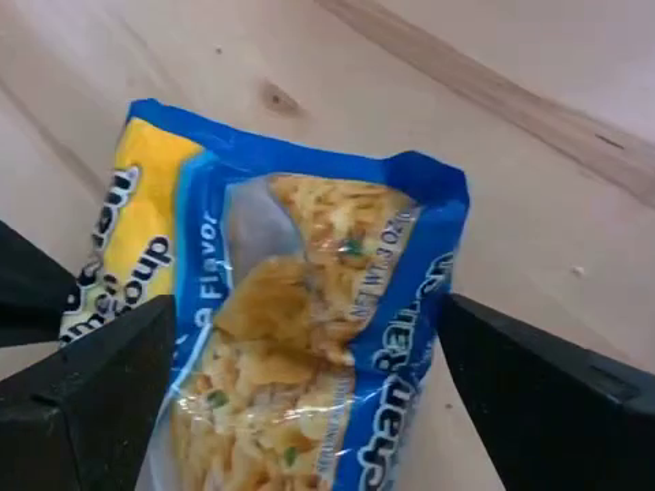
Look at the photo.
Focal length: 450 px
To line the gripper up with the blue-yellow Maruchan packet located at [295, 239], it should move one centimetre to the left and two centimetres up.
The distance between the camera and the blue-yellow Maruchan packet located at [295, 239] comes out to eleven centimetres.
